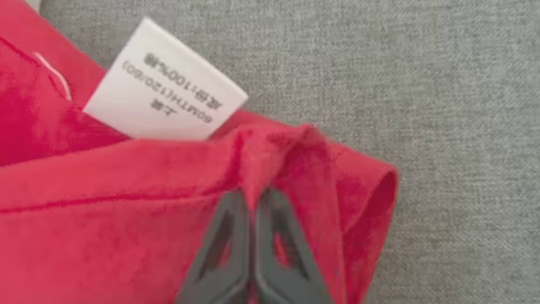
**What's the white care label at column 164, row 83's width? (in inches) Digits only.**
1.0

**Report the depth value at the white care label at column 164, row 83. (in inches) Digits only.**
4.1

